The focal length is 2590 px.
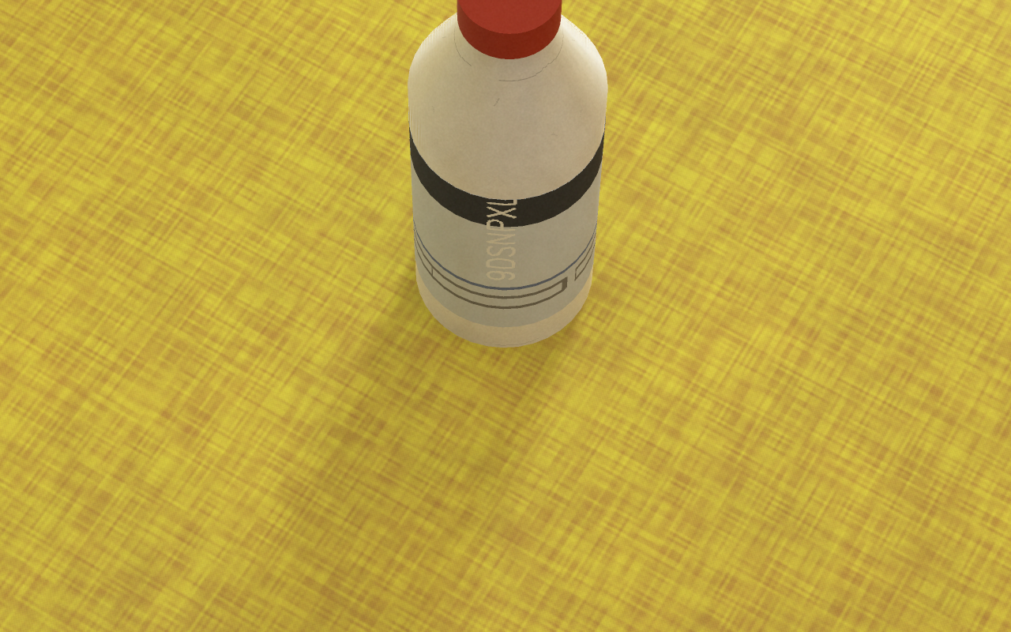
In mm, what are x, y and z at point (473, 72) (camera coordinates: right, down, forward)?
(-9, -71, 749)

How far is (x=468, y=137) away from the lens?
2.494ft

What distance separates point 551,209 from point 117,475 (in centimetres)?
17.2

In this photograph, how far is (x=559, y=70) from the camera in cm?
75.3

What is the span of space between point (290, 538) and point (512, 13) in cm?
20.1

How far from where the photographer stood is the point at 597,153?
790mm

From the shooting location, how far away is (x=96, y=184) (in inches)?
35.18

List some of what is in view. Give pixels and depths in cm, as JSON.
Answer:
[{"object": "bottle", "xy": [505, 169], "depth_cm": 76.4}]

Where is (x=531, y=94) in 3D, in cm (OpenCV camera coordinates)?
(0.8, -6.4, 75.1)

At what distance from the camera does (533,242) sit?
2.639 feet

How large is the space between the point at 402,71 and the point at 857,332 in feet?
0.611

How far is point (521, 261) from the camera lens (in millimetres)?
814

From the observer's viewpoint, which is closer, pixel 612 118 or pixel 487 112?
pixel 487 112

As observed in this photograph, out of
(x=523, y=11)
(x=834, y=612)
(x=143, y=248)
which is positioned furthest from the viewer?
(x=143, y=248)

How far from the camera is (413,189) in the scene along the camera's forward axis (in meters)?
0.819

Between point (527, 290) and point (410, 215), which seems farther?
point (410, 215)

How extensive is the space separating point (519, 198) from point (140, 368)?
6.27 inches

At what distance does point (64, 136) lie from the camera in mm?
903
